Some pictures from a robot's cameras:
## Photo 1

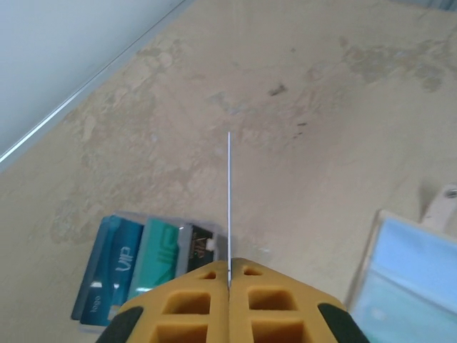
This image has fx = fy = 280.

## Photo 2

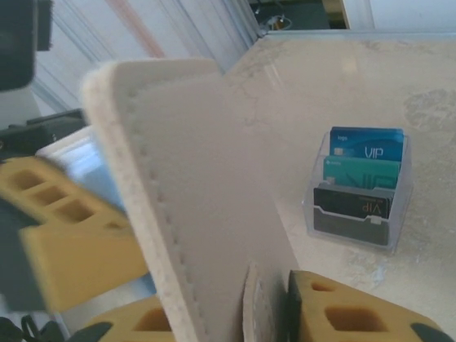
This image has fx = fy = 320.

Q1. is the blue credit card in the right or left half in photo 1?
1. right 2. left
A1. 2

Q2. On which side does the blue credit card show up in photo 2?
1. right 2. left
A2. 1

